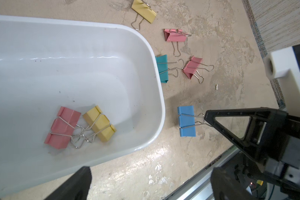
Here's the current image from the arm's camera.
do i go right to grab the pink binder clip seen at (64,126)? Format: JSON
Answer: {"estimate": false}
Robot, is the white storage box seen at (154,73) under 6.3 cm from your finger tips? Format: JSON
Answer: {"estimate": false}
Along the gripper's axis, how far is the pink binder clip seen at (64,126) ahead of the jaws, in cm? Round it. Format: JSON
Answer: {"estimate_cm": 8}
